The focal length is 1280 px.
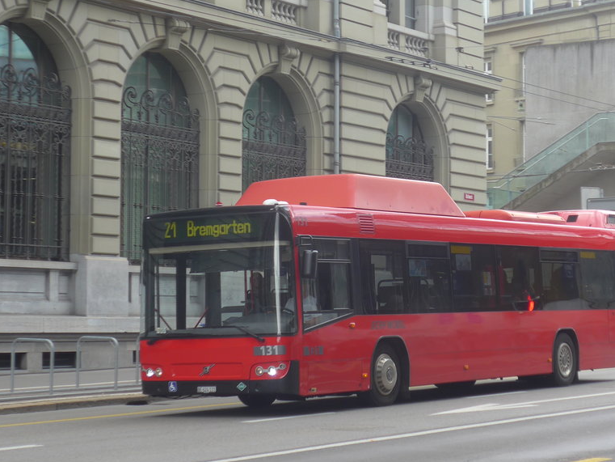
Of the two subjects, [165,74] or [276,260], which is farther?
[165,74]

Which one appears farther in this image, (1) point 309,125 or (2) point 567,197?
(2) point 567,197

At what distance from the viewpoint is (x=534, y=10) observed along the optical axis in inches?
2782

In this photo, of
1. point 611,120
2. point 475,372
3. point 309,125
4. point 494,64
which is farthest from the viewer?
point 494,64

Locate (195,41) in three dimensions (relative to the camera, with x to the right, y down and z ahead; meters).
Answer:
(-2.33, -3.96, 26.92)

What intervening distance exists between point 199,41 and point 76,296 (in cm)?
620

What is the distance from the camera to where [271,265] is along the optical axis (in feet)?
52.0

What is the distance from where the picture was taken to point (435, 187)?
19.3m

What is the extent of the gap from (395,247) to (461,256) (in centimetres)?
165

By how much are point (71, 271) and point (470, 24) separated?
15.5m

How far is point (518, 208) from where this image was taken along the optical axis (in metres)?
44.9

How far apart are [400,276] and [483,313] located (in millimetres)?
2159

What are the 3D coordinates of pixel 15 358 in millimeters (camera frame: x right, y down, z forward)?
(-5228, 2273, 23354)

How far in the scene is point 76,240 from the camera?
24.4 m

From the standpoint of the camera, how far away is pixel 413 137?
3377 centimetres

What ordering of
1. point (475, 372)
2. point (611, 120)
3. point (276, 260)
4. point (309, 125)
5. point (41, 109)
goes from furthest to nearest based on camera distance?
point (611, 120) > point (309, 125) > point (41, 109) > point (475, 372) > point (276, 260)

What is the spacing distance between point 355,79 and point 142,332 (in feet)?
50.5

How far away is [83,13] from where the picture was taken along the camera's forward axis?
967 inches

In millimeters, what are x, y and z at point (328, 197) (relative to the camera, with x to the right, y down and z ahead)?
(289, -466, 17624)

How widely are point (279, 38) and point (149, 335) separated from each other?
43.9 feet

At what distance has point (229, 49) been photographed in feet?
91.1

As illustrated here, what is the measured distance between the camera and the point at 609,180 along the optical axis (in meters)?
44.9
